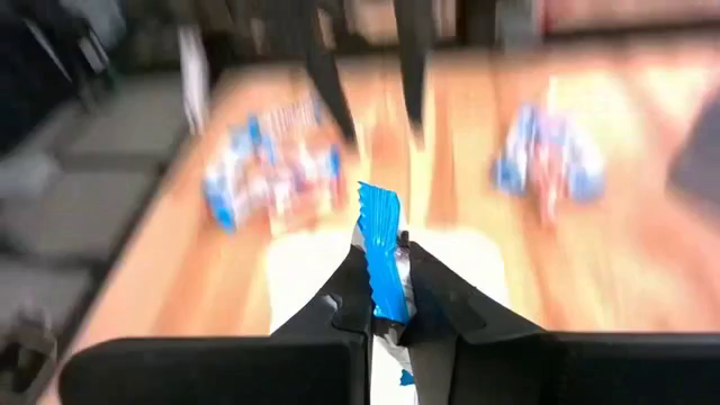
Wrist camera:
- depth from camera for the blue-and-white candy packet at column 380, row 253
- ~88 mm
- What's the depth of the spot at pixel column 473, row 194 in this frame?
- ~336 mm
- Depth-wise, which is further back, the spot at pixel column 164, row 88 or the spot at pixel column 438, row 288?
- The spot at pixel column 164, row 88
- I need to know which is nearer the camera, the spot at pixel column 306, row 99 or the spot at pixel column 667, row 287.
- The spot at pixel column 667, row 287
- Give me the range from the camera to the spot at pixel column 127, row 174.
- ~424 mm
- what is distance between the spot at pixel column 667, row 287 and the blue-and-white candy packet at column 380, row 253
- ~280 mm
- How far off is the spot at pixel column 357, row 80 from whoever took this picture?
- ~482 mm
